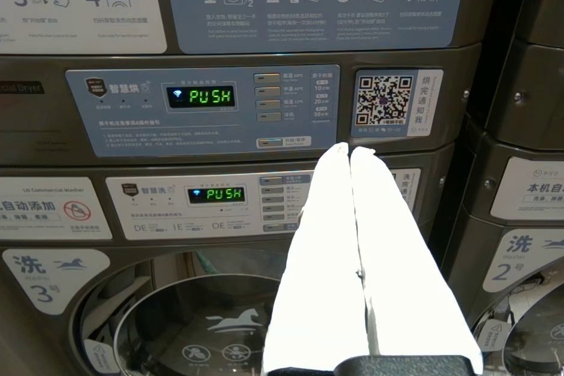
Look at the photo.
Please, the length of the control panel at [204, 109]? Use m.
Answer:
0.281
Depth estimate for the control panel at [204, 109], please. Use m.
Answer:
0.434
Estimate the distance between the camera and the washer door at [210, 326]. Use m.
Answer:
0.707
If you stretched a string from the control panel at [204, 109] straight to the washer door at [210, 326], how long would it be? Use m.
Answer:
0.434
